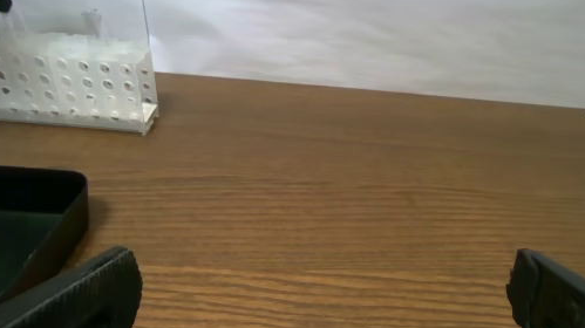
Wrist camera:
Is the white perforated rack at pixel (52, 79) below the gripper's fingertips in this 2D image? No
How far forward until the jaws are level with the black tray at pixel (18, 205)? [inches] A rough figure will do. 6 in
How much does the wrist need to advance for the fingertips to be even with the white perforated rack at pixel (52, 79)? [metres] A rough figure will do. 0.30 m
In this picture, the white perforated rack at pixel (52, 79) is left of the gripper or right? Left
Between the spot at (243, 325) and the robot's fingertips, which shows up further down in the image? The spot at (243, 325)
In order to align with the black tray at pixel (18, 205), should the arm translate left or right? Left
